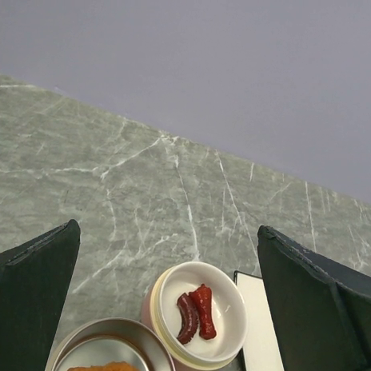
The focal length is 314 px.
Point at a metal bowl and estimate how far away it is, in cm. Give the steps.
Location: (124, 331)
Edge pixels: (56, 350), (167, 350)
Apparent size = 167 - 56 = 111 px
Actual size ≈ 10.2 cm
Distance = focal length * actual size / apparent size = 314 * 10.2 / 111 = 28.9 cm
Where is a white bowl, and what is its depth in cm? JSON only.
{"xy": [165, 288], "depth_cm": 35.5}
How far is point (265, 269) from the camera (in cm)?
13.5
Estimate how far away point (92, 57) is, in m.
0.496
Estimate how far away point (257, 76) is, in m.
0.537
